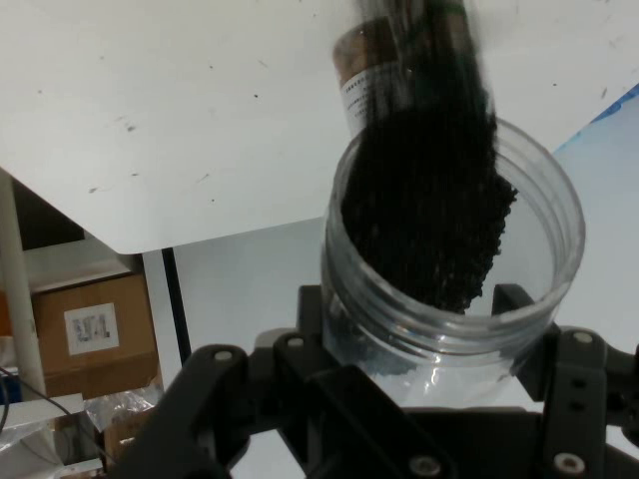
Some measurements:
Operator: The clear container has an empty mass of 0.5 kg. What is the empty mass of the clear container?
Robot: The empty mass of the clear container is 0.5 kg.
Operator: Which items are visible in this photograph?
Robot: A clear container, dark granules, a brownish container with a white label, a black gripper, a white surface and a cardboard box are visible.
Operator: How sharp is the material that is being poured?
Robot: Partly blurred by motion.
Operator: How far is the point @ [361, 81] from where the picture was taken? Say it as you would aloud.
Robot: thirty-nine centimetres
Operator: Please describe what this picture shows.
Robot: Dark granular material is being poured from a brownish container into a clear, open-topped container held by a black gripper above a white surface.
